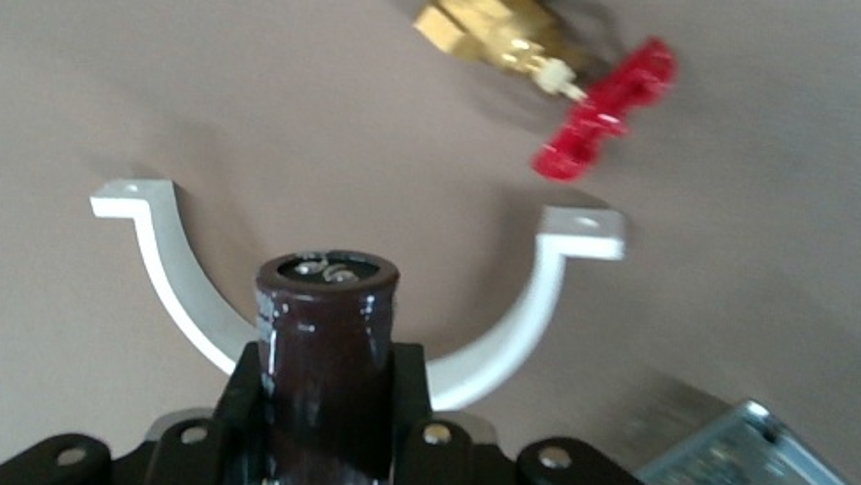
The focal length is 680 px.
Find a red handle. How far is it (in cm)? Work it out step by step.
Position in the image: (640, 79)
Edges: (543, 175), (668, 49)
Size in the image = √((668 − 543)² + (175 − 49)²) = 177 px
True size ≈ 5.0 cm
Depth = focal length × true size ÷ size in the image = 680 × 5.0 ÷ 177 = 19.2 cm
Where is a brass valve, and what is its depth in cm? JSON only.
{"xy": [487, 16], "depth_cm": 20.6}
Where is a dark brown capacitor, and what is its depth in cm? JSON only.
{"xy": [324, 299], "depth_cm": 13.2}
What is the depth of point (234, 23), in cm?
25.1
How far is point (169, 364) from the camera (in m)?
0.315
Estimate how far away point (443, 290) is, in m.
0.266
